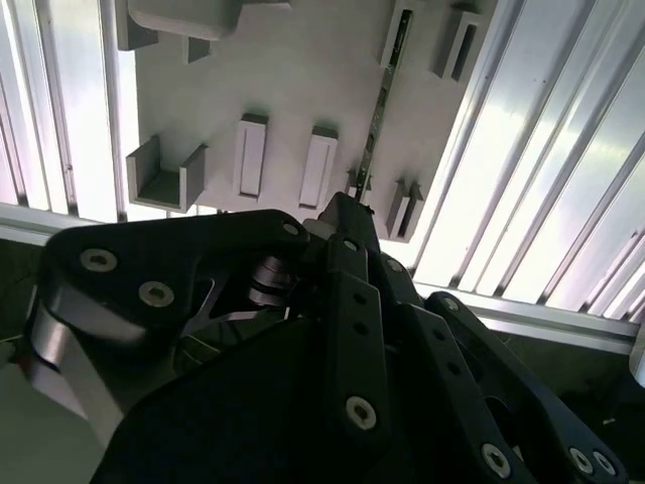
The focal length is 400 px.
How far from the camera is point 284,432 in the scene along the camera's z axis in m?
0.065

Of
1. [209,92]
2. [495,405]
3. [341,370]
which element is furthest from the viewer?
[209,92]

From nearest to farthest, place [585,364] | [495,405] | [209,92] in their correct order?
1. [495,405]
2. [209,92]
3. [585,364]

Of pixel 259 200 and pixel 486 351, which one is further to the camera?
pixel 259 200

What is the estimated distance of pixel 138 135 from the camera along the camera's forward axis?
0.282 meters

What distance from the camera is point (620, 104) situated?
0.835 feet

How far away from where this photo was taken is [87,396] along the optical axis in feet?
0.236

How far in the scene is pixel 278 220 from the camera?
0.389 feet

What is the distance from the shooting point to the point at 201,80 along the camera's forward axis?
0.252 meters

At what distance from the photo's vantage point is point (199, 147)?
27.3 cm

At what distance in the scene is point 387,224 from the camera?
0.295 meters

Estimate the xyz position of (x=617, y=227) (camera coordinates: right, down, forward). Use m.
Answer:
(0.226, -0.009, 0.301)

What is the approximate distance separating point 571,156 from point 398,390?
0.859 feet

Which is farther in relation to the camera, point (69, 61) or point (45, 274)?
point (69, 61)

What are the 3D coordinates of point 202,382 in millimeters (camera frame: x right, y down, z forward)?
(-20, 24, 67)

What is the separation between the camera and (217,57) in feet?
0.804

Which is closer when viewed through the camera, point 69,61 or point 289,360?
point 289,360

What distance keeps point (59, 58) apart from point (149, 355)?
0.270 metres

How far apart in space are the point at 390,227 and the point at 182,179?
0.467 feet

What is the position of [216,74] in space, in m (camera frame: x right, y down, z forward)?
(-0.066, -0.104, 0.250)

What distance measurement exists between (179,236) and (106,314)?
27 mm

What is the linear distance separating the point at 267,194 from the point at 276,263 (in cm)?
18.5

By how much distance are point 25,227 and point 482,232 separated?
37.4 centimetres
